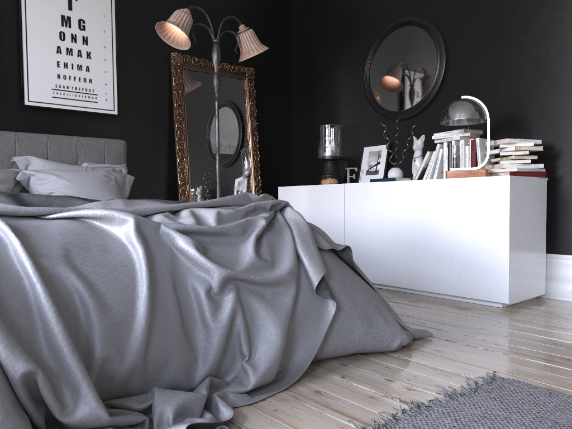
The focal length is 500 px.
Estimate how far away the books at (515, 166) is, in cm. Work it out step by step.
Opposite edges: (487, 166), (544, 166)
Physical span: about 41.1 cm
Span in pixels = 544 - 487 = 57 px
Depth = focal length * physical span / span in pixels = 500 * 41.1 / 57 = 360.5 cm
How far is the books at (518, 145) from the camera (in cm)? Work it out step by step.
Opposite edges: (498, 147), (534, 146)
Physical span: about 26.1 cm
Span in pixels = sqrt((534 - 498)^2 + (147 - 146)^2) = 36 px
Depth = focal length * physical span / span in pixels = 500 * 26.1 / 36 = 362.5 cm
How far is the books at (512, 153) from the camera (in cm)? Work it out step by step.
Opposite edges: (499, 153), (529, 152)
Physical span: about 22.1 cm
Span in pixels = sqrt((529 - 499)^2 + (153 - 152)^2) = 30 px
Depth = focal length * physical span / span in pixels = 500 * 22.1 / 30 = 368.3 cm
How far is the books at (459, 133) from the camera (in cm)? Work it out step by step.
Opposite edges: (432, 135), (482, 130)
Physical span: about 40.2 cm
Span in pixels = sqrt((482 - 432)^2 + (135 - 130)^2) = 50 px
Depth = focal length * physical span / span in pixels = 500 * 40.2 / 50 = 402.0 cm
